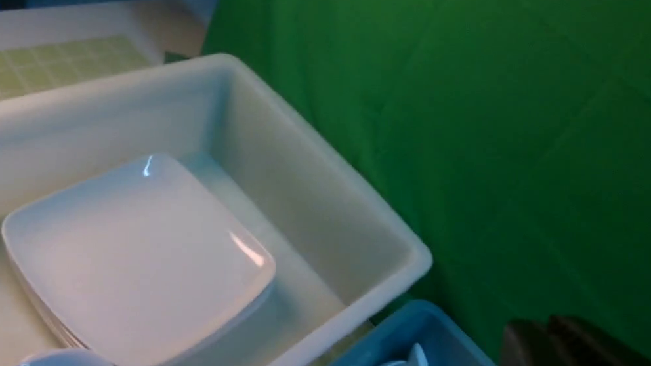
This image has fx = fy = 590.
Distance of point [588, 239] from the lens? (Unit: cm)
~56.7 cm
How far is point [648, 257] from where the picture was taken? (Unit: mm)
~532 mm
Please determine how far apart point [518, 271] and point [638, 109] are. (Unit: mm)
~205 mm
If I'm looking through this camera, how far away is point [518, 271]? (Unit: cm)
~62.7 cm
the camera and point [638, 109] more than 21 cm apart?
yes
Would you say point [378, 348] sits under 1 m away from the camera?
yes
